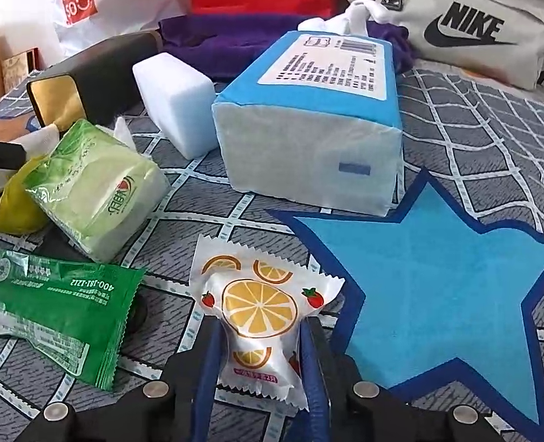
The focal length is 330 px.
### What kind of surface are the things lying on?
They are lying on a dark grey fabric with a pattern of light lines.

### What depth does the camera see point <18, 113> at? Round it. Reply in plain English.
Roughly 32 centimetres from the viewpoint.

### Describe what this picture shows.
A black gripper reaches toward a small white packet printed with orange slices, with various boxes, packets and bags spread out around it.

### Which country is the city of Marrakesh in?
Marrakesh is in Morocco.

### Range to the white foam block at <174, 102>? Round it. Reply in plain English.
Around 18 centimetres.

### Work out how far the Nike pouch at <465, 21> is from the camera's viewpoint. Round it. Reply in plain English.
It's roughly 34 centimetres from the lens.

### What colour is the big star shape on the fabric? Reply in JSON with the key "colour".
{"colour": "blue"}

